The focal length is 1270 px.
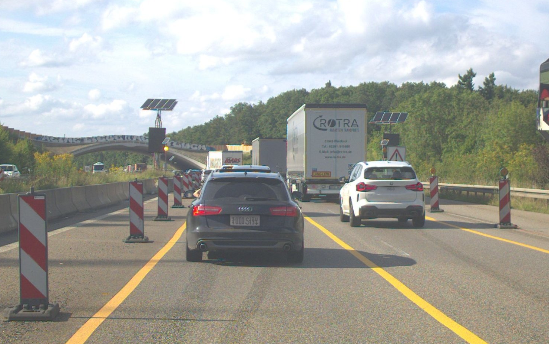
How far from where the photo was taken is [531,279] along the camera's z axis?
17489 mm

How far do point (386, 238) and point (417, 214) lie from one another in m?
4.19

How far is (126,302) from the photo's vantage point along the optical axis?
14.0 meters

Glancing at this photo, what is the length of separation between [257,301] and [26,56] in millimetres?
3888

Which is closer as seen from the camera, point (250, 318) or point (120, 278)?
point (250, 318)

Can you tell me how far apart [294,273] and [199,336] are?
22.6 ft

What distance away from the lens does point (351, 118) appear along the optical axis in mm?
51694

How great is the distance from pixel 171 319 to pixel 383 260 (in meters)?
8.62

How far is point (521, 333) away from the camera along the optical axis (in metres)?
11.7

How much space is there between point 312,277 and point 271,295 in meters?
2.60

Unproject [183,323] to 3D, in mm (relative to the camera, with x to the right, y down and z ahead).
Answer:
(-879, 1451, 12284)

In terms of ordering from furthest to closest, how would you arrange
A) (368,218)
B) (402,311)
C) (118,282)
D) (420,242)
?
(368,218) > (420,242) > (118,282) > (402,311)

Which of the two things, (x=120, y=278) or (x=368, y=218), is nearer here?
(x=120, y=278)

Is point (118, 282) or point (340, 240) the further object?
point (340, 240)

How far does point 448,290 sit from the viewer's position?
624 inches

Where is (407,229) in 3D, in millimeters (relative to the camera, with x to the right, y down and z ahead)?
(3213, 1377, 30586)

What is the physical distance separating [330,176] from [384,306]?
3767 centimetres

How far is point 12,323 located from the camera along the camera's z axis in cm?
1219

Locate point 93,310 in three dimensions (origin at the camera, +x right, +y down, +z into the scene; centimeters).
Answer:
(-180, 136, 1259)

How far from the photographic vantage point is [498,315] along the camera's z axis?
43.1 feet

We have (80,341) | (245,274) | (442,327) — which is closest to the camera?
(80,341)

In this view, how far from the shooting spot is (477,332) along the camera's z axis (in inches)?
465

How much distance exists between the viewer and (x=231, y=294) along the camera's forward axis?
15.2 m
